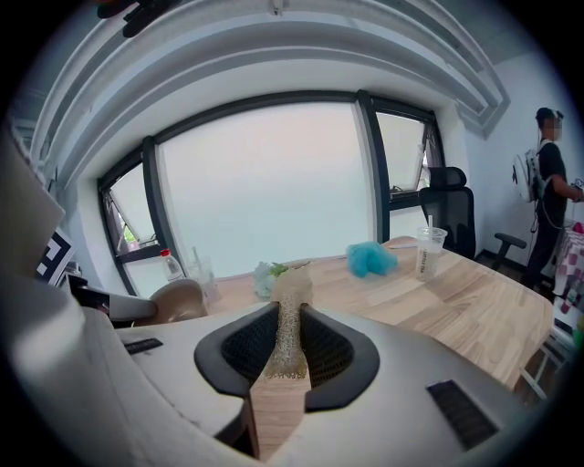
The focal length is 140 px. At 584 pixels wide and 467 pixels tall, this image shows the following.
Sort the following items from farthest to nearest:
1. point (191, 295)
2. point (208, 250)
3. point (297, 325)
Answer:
point (208, 250) → point (191, 295) → point (297, 325)

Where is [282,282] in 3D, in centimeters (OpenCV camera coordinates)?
(-0.8, 4.3, 11.5)

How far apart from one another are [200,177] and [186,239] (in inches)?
18.78

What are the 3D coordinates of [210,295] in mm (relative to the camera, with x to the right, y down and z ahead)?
(-284, 221, 411)

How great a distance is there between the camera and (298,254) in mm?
1003

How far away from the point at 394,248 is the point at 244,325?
2.341ft

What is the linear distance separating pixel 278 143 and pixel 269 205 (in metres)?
0.427

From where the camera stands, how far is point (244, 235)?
3.063 feet

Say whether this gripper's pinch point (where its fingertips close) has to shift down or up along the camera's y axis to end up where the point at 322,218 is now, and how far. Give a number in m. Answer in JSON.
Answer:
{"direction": "up", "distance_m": 0.155}

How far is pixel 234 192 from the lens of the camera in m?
0.863

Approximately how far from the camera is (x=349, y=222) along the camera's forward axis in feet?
3.234

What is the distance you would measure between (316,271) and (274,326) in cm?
46.3

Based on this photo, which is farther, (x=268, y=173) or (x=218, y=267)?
(x=218, y=267)

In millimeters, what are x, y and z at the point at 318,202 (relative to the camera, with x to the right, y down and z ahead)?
(188, -208, 932)

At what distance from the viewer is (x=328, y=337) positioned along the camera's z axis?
0.066m

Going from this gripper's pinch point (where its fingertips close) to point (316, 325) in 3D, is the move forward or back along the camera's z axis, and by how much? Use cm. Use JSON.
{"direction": "back", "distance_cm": 2.9}

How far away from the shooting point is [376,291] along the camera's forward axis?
0.352m

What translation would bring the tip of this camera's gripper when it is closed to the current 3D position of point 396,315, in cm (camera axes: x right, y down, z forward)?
(25.9, 14.6, 14.7)

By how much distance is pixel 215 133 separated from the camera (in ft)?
2.478

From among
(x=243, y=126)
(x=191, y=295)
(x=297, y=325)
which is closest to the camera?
(x=297, y=325)

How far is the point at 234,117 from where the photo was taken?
0.742 metres

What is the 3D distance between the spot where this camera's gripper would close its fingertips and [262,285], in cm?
34.3

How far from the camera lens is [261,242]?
955mm

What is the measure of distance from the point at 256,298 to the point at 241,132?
99.1 centimetres

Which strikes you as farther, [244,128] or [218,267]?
[218,267]

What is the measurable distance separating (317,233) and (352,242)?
1.011 ft

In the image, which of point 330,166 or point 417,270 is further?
point 330,166
